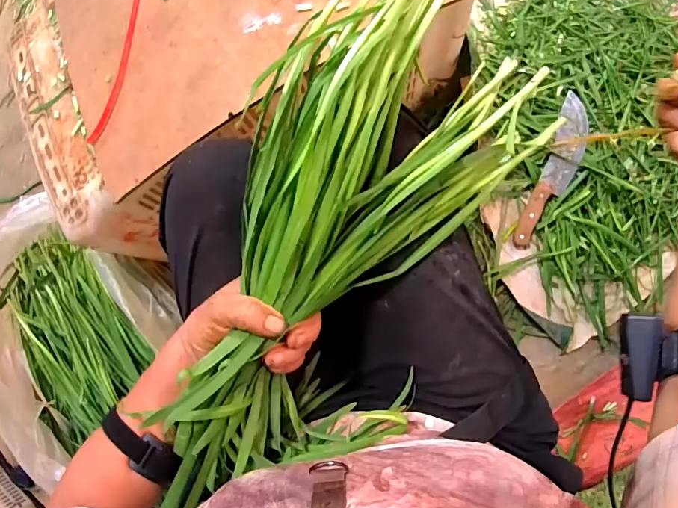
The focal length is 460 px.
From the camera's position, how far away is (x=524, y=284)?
0.76 m

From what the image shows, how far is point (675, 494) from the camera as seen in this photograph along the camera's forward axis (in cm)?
17.5

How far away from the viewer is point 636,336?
291mm

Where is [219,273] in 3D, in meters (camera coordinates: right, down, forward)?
(-0.107, 0.017, 0.395)

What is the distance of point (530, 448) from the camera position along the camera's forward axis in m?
0.37

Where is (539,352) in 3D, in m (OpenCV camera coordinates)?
(0.363, 0.182, 0.769)

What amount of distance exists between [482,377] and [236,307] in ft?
0.70

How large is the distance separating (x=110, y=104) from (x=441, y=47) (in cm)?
46.2

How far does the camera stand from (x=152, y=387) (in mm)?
344

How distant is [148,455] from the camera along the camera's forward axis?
0.32 metres

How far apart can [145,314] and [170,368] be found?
0.809 feet

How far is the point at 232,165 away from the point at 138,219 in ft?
0.69

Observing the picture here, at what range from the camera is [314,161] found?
0.30 m

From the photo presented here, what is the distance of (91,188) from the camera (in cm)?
47.3

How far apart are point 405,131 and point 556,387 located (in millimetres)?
630

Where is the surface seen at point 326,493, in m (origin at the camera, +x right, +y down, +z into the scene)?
(-0.013, 0.134, 0.234)

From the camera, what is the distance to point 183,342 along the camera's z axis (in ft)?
1.16
